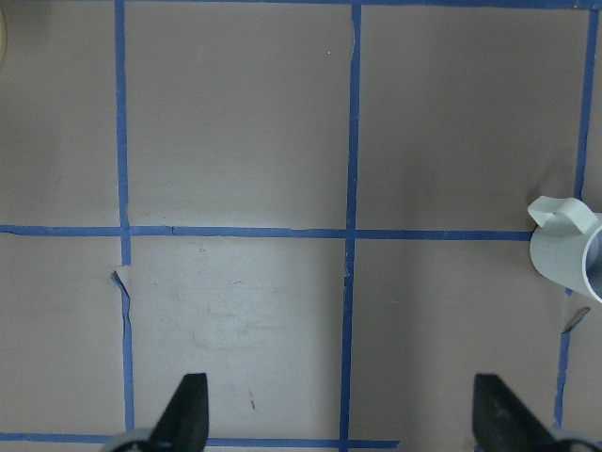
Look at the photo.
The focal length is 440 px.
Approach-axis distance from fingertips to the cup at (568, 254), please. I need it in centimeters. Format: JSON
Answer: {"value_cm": 23.4}
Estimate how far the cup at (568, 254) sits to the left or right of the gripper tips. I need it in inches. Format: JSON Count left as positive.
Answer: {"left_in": -8.8}
